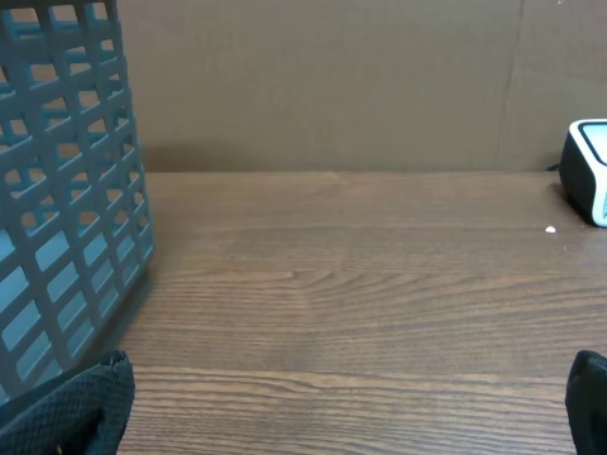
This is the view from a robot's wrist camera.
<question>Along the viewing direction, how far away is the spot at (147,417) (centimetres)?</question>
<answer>Roughly 28.6 cm</answer>
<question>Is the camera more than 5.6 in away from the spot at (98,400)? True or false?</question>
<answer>False</answer>
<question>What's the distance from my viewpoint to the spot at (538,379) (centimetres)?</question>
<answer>Roughly 27.6 cm</answer>
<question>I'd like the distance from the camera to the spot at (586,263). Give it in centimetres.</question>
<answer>Roughly 38.1 cm</answer>
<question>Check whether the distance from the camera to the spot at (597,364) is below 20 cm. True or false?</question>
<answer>True</answer>
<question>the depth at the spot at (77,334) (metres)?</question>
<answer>Roughly 0.286 m</answer>
